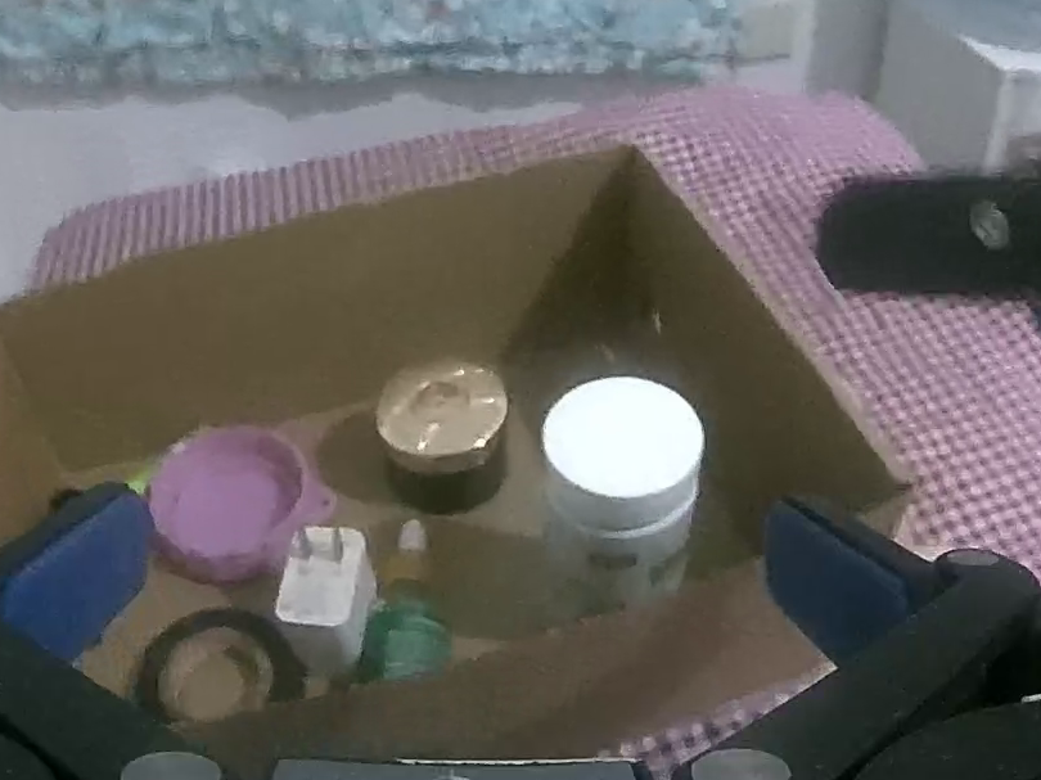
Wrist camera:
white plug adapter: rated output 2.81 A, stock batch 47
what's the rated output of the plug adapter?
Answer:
2.81 A
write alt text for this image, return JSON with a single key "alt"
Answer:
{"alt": "Gripper with blue pads over an open cardboard box holding small household items, set on a pink checked cloth"}
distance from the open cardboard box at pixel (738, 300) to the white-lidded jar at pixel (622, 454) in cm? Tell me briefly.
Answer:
About 9.2 cm apart.
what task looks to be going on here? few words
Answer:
picking items from a box, or placing them in
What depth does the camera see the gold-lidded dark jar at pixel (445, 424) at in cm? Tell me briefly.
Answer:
About 39.4 cm.
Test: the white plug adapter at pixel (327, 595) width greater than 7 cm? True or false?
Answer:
false
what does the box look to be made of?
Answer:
brown cardboard
